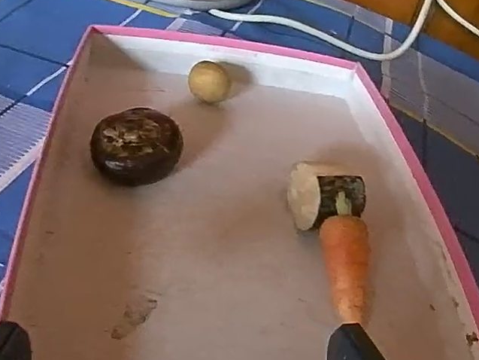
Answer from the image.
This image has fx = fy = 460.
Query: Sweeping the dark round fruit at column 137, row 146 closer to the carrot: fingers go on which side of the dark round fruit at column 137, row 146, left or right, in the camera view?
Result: Left.
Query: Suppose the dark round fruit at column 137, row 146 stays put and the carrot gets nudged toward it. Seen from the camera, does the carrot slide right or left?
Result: Left.
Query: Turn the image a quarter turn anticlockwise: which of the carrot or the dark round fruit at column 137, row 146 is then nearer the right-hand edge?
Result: The carrot.
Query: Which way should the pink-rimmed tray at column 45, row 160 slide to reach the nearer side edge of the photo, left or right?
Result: Left.
